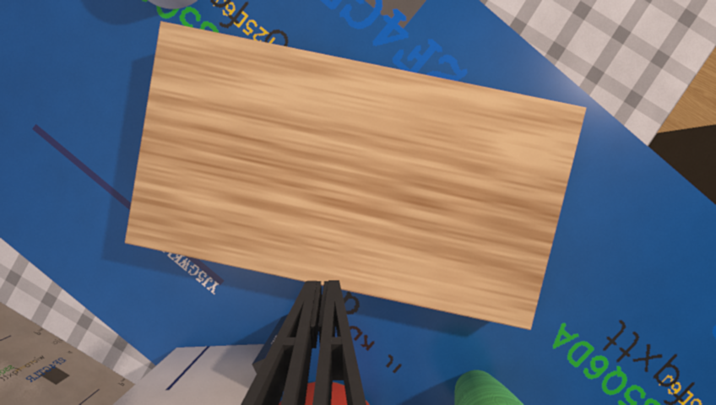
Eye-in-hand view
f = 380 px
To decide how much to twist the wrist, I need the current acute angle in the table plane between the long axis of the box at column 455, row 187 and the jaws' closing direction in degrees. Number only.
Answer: 12
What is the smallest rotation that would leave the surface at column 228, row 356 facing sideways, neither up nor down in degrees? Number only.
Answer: 0
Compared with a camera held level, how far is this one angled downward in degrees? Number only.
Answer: 85
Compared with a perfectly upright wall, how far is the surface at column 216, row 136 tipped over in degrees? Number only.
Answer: 90
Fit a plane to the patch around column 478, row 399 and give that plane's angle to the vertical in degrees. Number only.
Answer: 6
